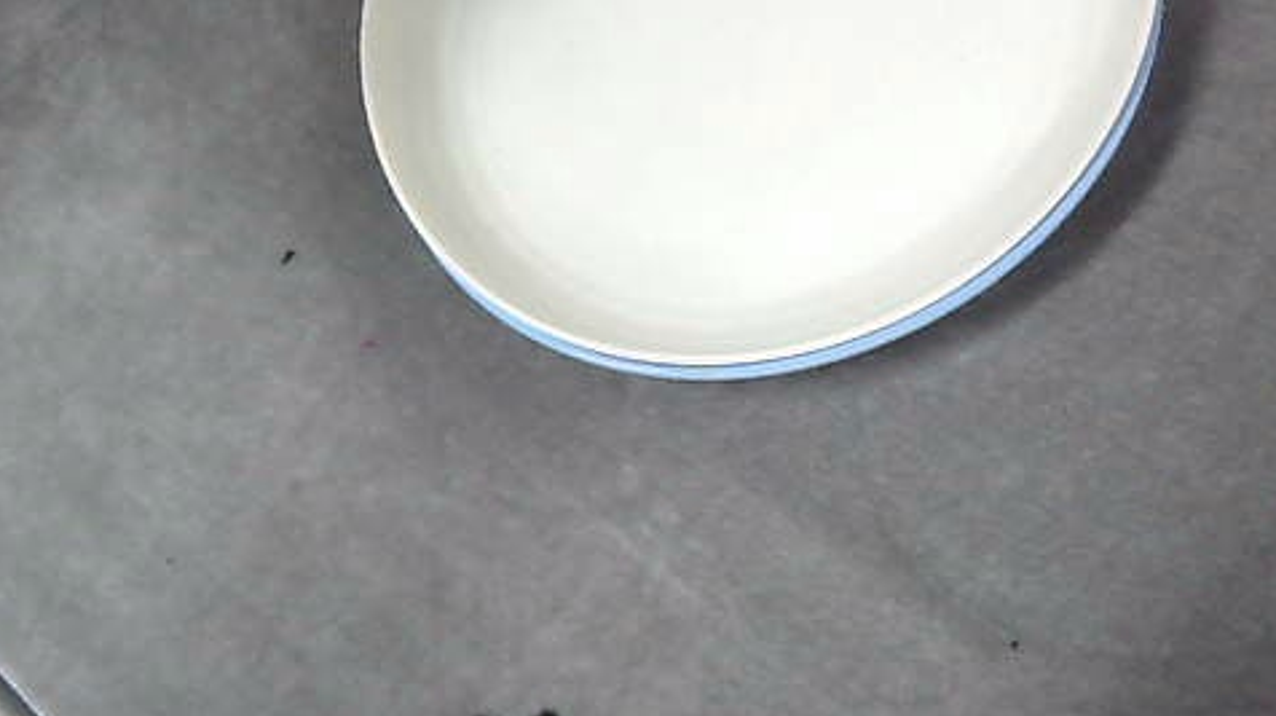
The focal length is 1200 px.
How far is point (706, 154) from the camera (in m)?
0.329
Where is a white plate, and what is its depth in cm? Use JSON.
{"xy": [730, 100], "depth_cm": 33.1}
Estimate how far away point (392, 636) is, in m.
0.330
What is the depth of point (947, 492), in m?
0.292
